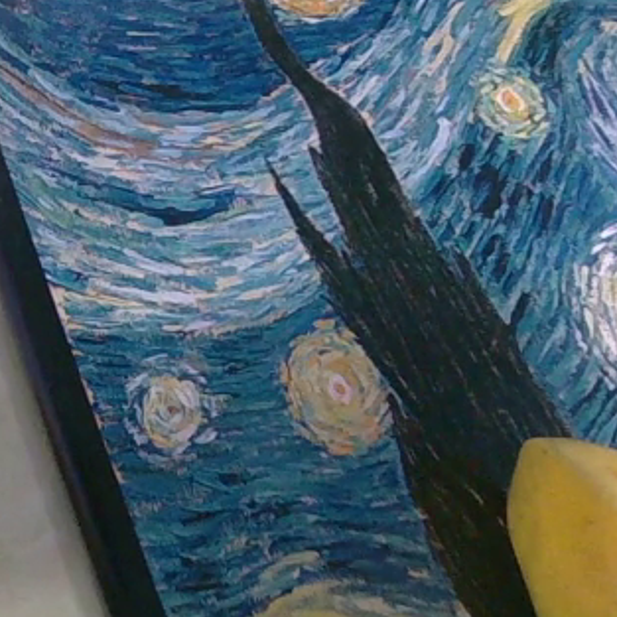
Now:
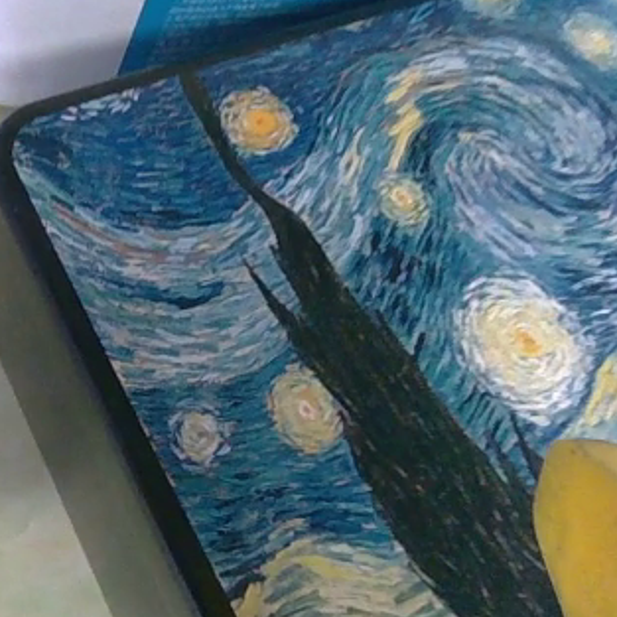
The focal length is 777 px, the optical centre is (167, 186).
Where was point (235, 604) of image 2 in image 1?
out of view
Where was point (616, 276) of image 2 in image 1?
out of view
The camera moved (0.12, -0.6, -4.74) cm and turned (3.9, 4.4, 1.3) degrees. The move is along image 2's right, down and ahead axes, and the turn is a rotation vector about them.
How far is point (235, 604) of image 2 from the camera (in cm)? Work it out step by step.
Match in image 1: out of view, so can't triangulate
Depth ≈ 12.5 cm
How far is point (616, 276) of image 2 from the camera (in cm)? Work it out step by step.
Match in image 1: out of view, so can't triangulate
Depth ≈ 17.8 cm
